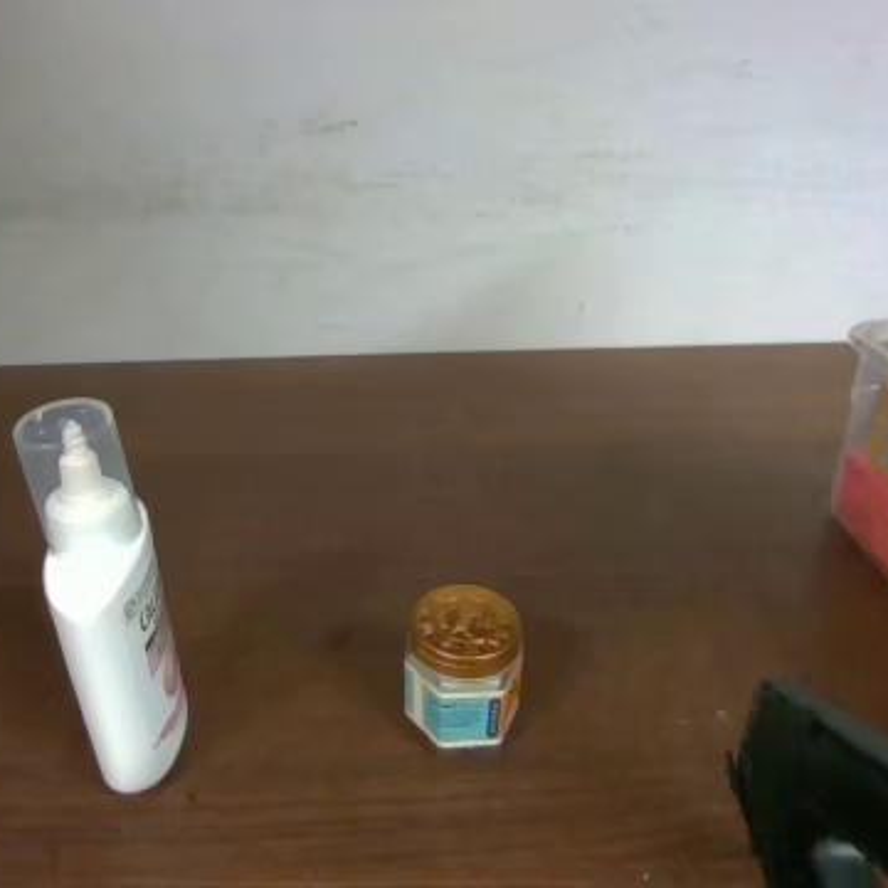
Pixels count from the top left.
Prompt: Measure the jar for me, longest side.
Response: 5.9 cm

